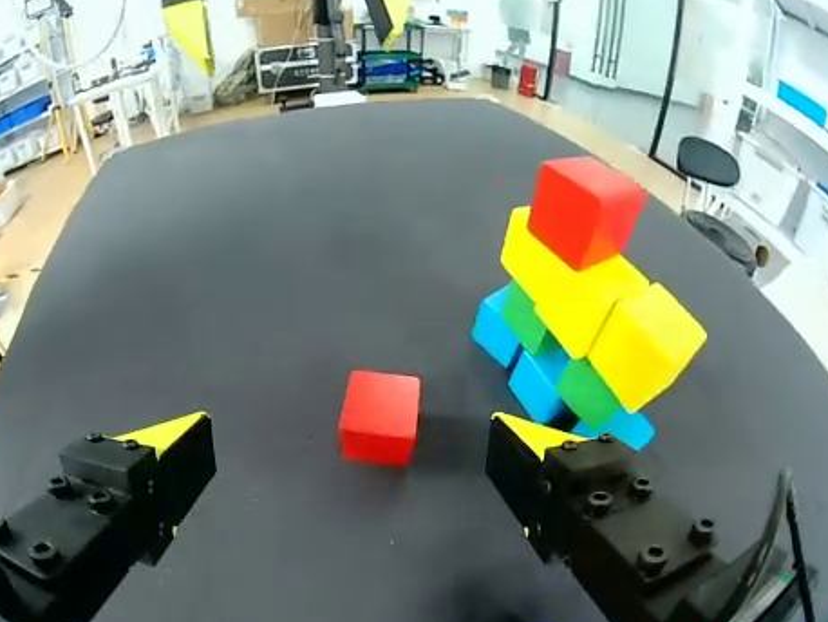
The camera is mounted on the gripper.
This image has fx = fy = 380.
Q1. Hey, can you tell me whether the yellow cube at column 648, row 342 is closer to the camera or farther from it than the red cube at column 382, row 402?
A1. Closer

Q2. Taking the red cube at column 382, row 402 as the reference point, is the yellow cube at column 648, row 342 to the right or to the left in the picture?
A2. Right

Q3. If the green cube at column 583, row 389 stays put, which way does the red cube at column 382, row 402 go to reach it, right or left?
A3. Right

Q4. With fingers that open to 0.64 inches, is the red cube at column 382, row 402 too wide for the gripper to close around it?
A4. Yep

